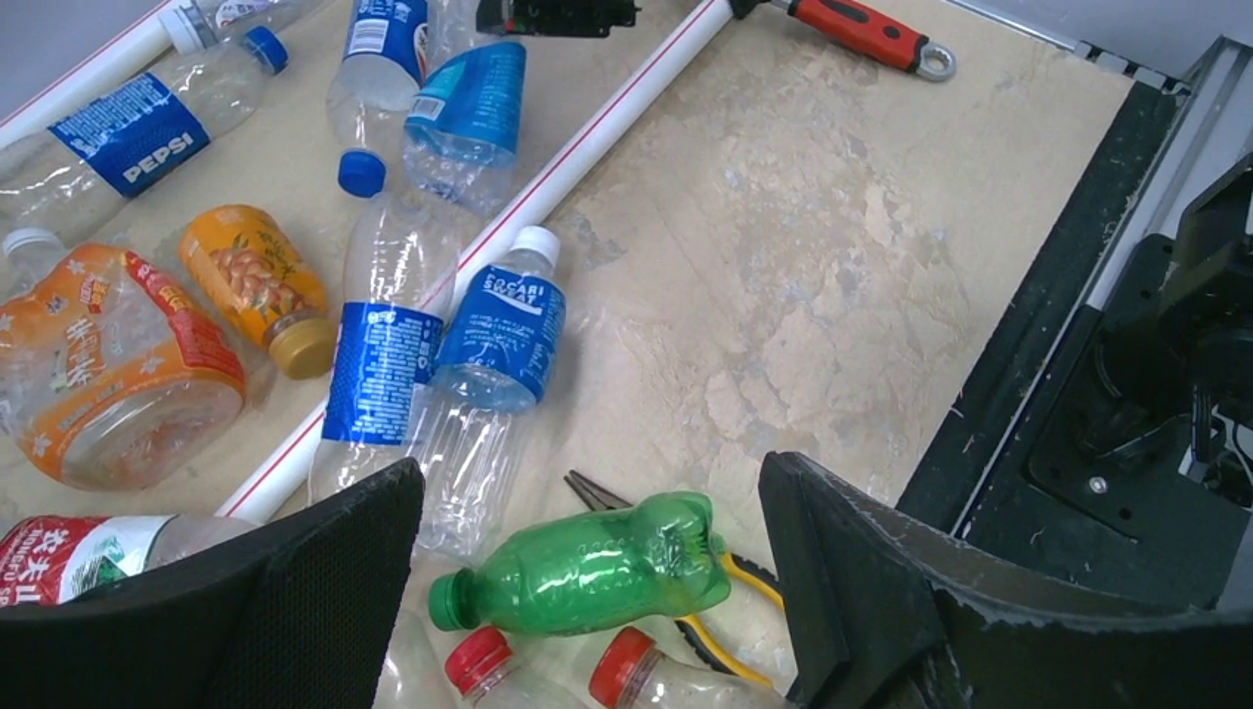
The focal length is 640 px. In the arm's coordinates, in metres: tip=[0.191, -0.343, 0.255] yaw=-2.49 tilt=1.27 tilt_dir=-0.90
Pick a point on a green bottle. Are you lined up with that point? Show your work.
Green bottle: at (593, 569)
Spot straight below the gripper: (643, 559)
Offset right in the image ≈ -0.025 m
Offset up in the image ≈ -0.003 m
Image right, in the arm's axes = (cos(yaw), sin(yaw)) = (cos(-2.49), sin(-2.49)) = (-0.795, -0.606)
Image up, in the arm's axes = (-sin(yaw), cos(yaw)) = (0.606, -0.795)
Move = offset right * image right + offset up * image up = -0.025 * (-0.795, -0.606) + (-0.003) * (0.606, -0.795) = (0.018, 0.018) m
New position = tip + move = (0.191, -0.343) + (0.018, 0.018) = (0.209, -0.325) m
Distance to move = sqrt(0.018^2 + 0.018^2) = 0.025 m
Lined up (within 0.02 m)? 0.025 >= 0.02, so no
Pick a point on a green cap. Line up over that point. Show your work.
Green cap: at (445, 590)
Spot straight below the gripper: (643, 559)
Offset right in the image ≈ -0.110 m
Offset up in the image ≈ -0.011 m
Image right, in the arm's axes = (cos(yaw), sin(yaw)) = (cos(-2.49), sin(-2.49)) = (-0.795, -0.606)
Image up, in the arm's axes = (-sin(yaw), cos(yaw)) = (0.606, -0.795)
Move = offset right * image right + offset up * image up = -0.110 * (-0.795, -0.606) + (-0.011) * (0.606, -0.795) = (0.081, 0.075) m
New position = tip + move = (0.191, -0.343) + (0.081, 0.075) = (0.272, -0.268) m
Distance to move = sqrt(0.081^2 + 0.075^2) = 0.110 m
Lined up before moving (within 0.02 m)? 0.110 >= 0.02, so no
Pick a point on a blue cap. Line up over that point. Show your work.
Blue cap: at (362, 170)
Spot straight below the gripper: (643, 559)
Offset right in the image ≈ -0.193 m
Offset up in the image ≈ 0.259 m
Image right, in the arm's axes = (cos(yaw), sin(yaw)) = (cos(-2.49), sin(-2.49)) = (-0.795, -0.606)
Image up, in the arm's axes = (-sin(yaw), cos(yaw)) = (0.606, -0.795)
Move = offset right * image right + offset up * image up = -0.193 * (-0.795, -0.606) + 0.259 * (0.606, -0.795) = (0.310, -0.089) m
New position = tip + move = (0.191, -0.343) + (0.310, -0.089) = (0.501, -0.432) m
Distance to move = sqrt(0.310^2 + (-0.089)^2) = 0.323 m
Lined up before moving (within 0.02 m)? 0.323 >= 0.02, so no
